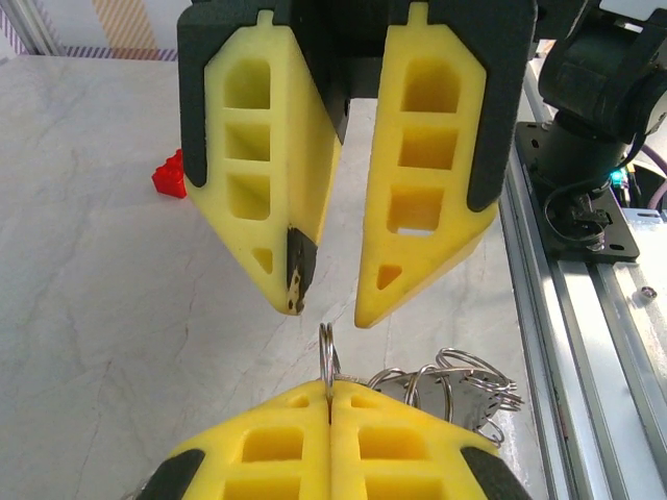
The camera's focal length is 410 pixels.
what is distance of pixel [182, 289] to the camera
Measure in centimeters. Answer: 32.1 cm
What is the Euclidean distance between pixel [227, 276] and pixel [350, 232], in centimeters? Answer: 11.1 cm
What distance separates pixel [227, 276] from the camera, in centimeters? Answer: 32.8 cm
